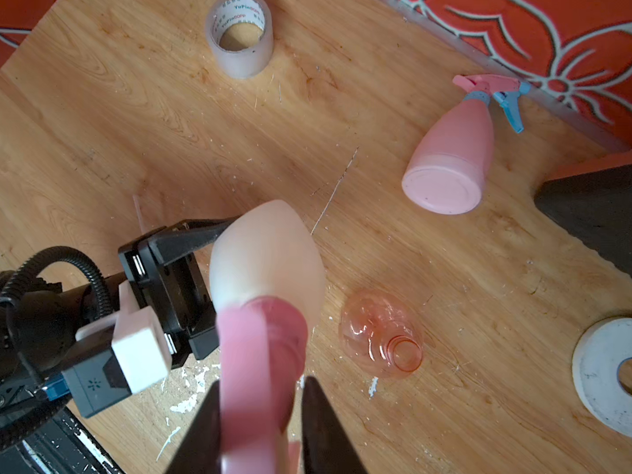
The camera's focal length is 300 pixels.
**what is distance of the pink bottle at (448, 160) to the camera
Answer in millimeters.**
Somewhere near 341mm.

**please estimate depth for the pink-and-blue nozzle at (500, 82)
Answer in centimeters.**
Looks like 42.7cm.

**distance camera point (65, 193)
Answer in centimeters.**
It's 39.1cm away.

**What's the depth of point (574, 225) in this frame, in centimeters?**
40.1cm from the camera.

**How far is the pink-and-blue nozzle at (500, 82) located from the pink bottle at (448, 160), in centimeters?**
It's about 17.3cm.

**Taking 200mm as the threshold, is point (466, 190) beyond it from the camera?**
Yep.

